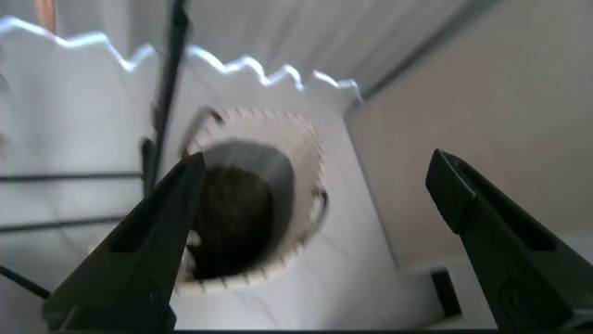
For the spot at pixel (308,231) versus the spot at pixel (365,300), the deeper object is the spot at pixel (365,300).
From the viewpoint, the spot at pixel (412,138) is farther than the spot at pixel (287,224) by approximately 0.418 metres.
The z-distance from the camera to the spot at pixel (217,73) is 1.254 metres.
